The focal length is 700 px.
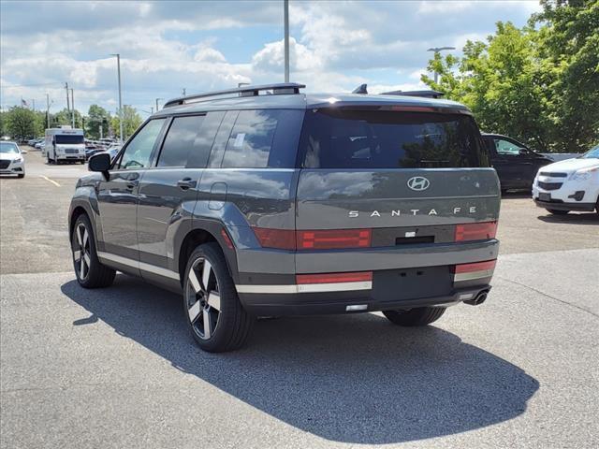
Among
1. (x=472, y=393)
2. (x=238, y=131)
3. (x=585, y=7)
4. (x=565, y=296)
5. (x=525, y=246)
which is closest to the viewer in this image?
(x=472, y=393)

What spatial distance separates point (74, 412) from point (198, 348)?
4.47ft

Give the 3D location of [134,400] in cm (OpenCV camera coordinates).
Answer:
(-100, 106, 420)

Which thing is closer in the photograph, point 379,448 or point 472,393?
point 379,448

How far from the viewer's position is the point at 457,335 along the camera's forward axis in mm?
5645

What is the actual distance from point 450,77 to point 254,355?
34.4 m

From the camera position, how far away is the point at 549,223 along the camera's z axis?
44.7 feet

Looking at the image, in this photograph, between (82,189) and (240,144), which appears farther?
(82,189)

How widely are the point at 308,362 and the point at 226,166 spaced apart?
152 cm

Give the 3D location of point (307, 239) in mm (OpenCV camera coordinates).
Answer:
(50, 97, 4398)

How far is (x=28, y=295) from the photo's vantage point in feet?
23.7

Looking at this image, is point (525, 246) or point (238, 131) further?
point (525, 246)

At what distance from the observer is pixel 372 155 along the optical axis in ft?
15.1

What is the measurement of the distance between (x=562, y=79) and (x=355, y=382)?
21935 mm

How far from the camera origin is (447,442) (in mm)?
3580

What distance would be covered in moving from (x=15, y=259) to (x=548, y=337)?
6954 millimetres

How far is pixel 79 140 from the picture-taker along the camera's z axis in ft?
161

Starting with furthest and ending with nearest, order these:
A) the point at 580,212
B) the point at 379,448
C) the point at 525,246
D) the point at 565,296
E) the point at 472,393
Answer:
the point at 580,212, the point at 525,246, the point at 565,296, the point at 472,393, the point at 379,448

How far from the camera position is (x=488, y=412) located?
399cm

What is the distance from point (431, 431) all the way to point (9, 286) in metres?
5.50

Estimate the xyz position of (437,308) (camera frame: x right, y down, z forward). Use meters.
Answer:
(1.11, 0.67, 5.59)

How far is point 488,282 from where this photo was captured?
5.14m

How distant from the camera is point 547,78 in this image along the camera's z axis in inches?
1037
